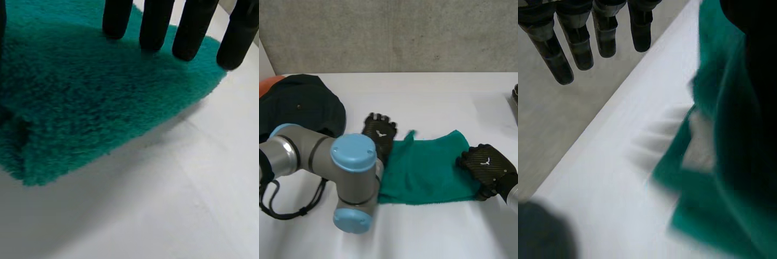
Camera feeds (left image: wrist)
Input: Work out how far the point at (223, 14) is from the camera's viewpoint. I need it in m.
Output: 0.634 metres
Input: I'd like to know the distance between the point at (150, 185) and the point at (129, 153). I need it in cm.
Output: 2.3 centimetres
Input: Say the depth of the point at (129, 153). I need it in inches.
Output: 7.0 inches
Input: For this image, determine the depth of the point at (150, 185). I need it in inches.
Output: 6.7 inches
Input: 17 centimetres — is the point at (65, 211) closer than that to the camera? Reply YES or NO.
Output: YES
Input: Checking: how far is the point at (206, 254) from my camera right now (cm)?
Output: 16.6 centimetres
